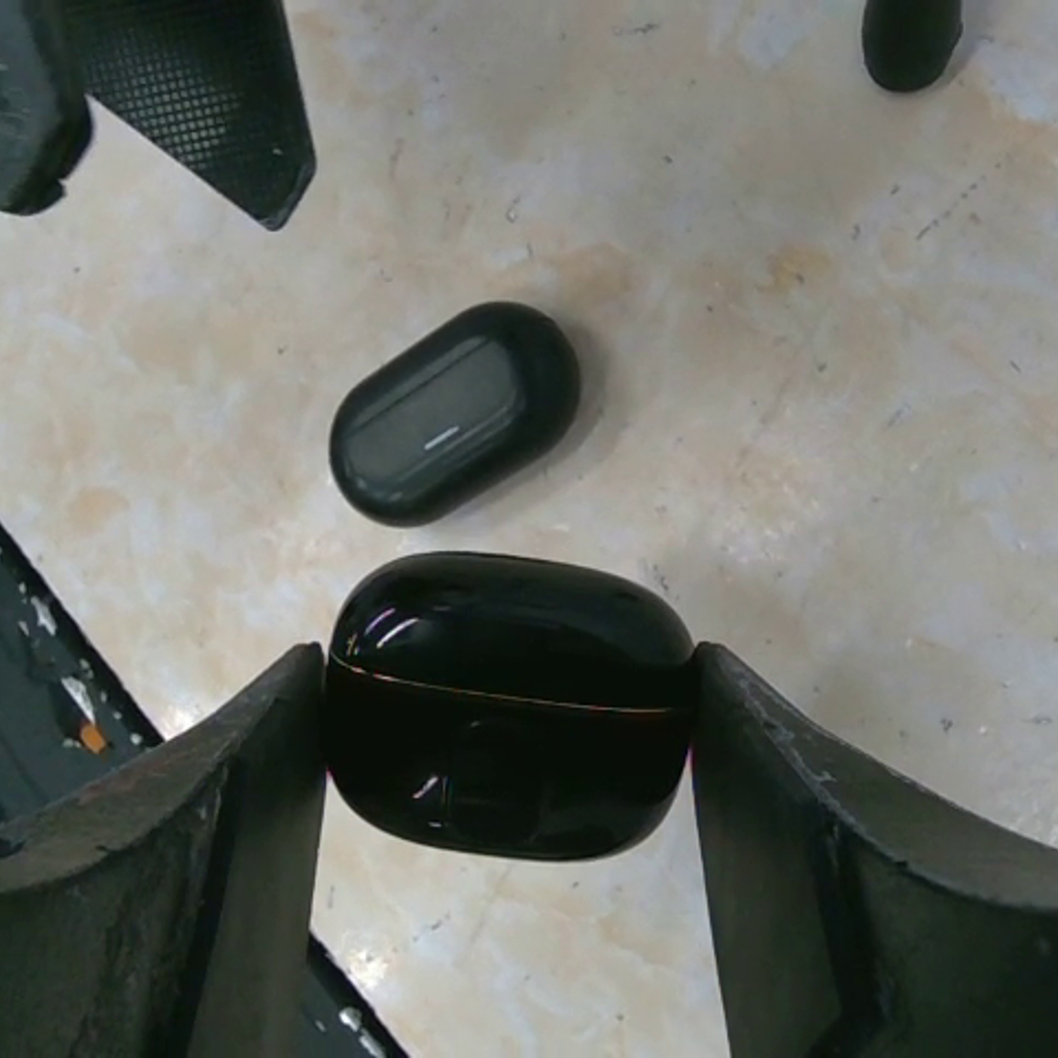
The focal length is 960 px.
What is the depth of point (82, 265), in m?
0.294
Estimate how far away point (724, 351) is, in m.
0.221
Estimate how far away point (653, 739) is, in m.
0.131
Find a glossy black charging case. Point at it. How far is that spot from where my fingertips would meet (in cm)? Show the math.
Where the fingertips would meet: at (517, 667), depth ~ 14.9 cm
Glossy black charging case: at (512, 684), depth ~ 12.8 cm
Ahead = object depth - fingertip depth = 12.8 - 14.9 = -2.1 cm
Right of the fingertips ~ 0.0 cm
Down from the fingertips ~ -0.1 cm
Distance = sqrt(ahead**2 + right**2 + down**2) = sqrt((-2.1)**2 + 0.0**2 + (-0.1)**2) = 2.1 cm
